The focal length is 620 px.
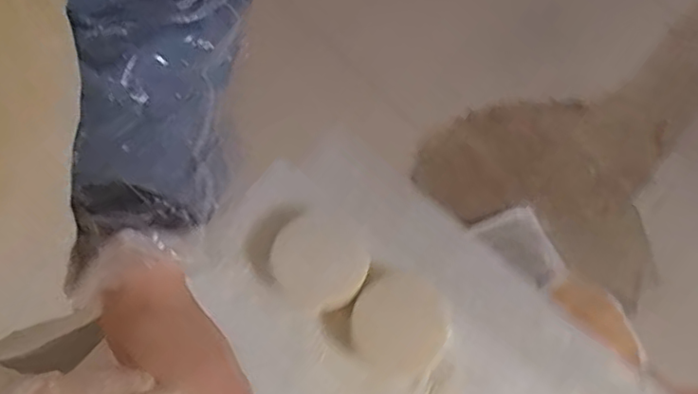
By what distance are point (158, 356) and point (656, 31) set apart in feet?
4.54

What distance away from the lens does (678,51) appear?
1.29 metres

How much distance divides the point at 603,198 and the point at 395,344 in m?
0.94

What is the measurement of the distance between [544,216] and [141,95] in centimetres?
103.0

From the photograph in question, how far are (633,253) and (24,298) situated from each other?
3.715ft

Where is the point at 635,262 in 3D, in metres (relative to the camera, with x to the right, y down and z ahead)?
(0.564, 0.129, 1.202)

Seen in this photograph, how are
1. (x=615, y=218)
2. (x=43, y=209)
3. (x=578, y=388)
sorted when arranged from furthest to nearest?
(x=615, y=218), (x=578, y=388), (x=43, y=209)

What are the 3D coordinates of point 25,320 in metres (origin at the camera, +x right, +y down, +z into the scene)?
(-0.170, 0.065, 0.326)

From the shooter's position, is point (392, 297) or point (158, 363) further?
point (392, 297)

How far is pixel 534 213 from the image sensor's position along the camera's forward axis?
1216 mm

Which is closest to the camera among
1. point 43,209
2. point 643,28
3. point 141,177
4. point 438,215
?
point 43,209

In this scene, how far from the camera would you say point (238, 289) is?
43.9 cm

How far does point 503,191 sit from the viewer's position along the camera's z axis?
1.25m

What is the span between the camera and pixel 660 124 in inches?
49.81

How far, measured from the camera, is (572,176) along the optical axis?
126.5 centimetres

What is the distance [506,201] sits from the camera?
1.24 m

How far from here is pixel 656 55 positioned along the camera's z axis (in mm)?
1325

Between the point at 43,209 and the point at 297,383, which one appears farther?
the point at 297,383

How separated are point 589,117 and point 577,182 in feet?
0.52

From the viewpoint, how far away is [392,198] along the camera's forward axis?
1.509ft

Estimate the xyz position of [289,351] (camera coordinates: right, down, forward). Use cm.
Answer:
(-4.1, 10.8, 43.0)

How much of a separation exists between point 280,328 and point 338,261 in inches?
2.45

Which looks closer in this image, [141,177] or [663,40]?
[141,177]
